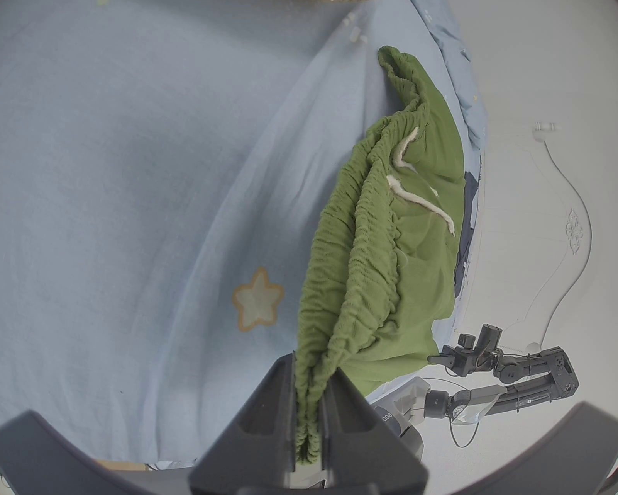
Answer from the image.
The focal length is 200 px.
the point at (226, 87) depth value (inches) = 3.3
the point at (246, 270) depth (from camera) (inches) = 4.2
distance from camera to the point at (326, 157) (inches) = 5.5
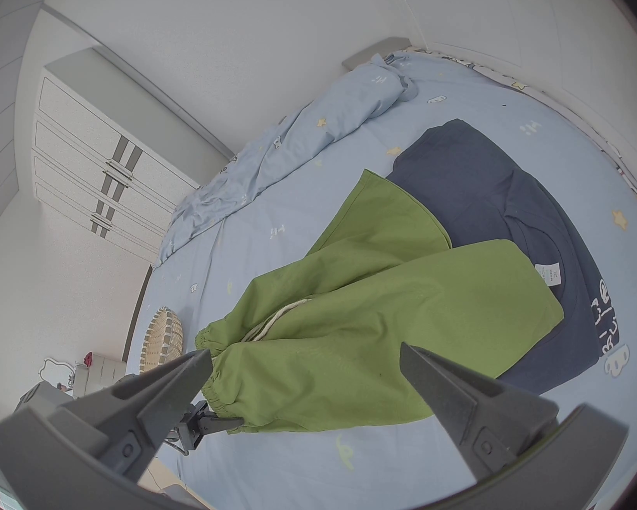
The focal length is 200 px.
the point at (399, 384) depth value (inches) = 8.0
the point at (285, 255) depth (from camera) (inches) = 17.5
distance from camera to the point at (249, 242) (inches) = 21.9
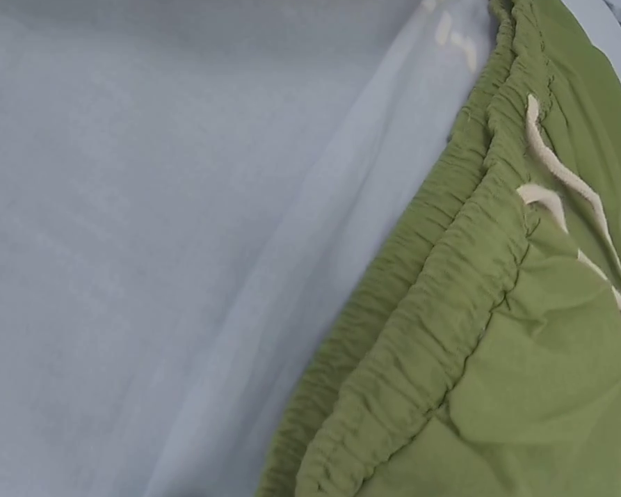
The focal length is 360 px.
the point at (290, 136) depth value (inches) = 4.7
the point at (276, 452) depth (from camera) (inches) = 3.6
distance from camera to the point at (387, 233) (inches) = 5.2
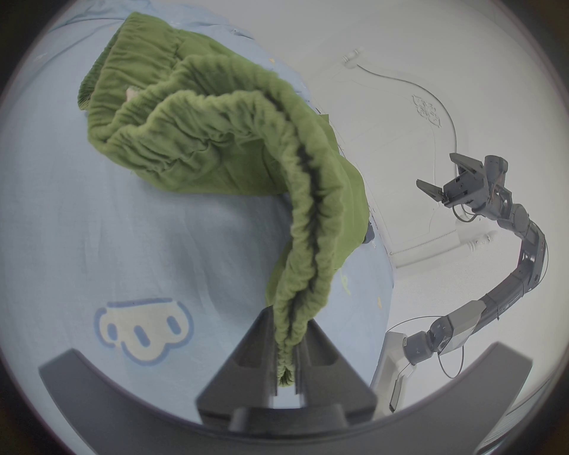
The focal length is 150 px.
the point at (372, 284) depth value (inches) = 13.7
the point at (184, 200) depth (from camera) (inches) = 3.9
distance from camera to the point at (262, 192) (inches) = 6.3
